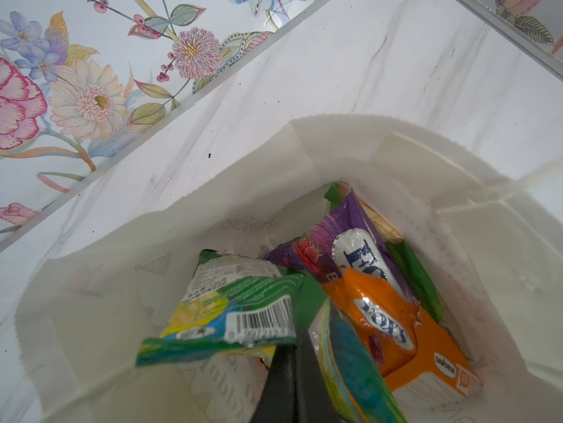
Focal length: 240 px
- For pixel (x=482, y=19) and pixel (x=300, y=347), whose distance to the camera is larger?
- pixel (x=482, y=19)
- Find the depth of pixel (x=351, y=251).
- 176 millimeters
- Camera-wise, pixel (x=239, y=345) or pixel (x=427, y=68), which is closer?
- pixel (x=239, y=345)
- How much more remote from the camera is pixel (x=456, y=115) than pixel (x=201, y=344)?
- 257 millimeters
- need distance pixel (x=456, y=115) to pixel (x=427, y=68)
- 89 millimeters
